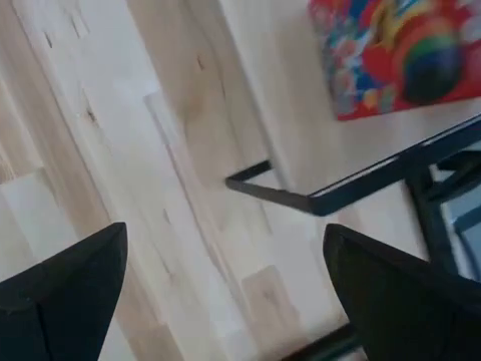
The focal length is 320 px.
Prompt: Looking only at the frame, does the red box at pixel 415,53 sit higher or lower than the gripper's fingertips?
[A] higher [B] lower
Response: A

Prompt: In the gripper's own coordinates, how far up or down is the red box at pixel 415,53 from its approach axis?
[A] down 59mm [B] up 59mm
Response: B

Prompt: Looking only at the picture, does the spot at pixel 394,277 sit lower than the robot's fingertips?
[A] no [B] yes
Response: B

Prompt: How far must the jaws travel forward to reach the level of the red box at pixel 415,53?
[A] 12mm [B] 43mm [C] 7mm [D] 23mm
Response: B

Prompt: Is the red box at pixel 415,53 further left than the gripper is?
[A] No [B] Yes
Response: A

